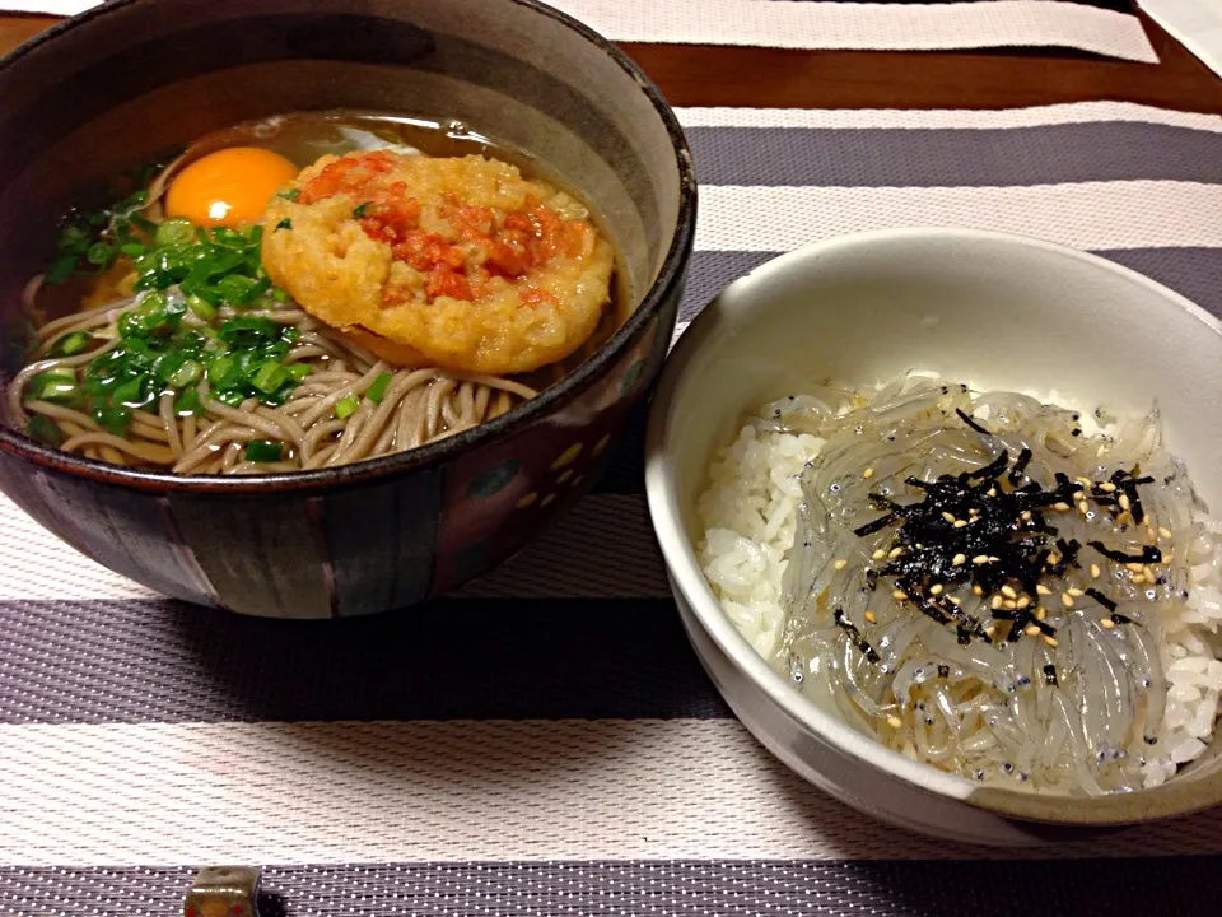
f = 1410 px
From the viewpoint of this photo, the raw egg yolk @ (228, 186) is 38.2 cm away.
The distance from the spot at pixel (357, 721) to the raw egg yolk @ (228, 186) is 15.3 cm.
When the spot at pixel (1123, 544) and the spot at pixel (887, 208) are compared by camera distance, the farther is the spot at pixel (887, 208).
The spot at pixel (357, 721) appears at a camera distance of 32.5 cm.
